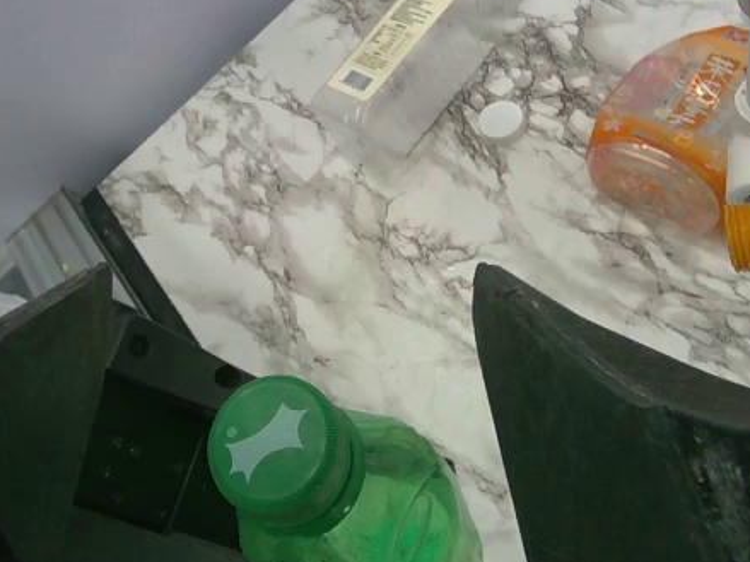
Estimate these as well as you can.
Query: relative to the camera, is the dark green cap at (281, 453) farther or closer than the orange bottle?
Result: closer
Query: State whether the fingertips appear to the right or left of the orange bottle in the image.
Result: left
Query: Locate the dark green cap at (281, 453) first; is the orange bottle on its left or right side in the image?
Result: right
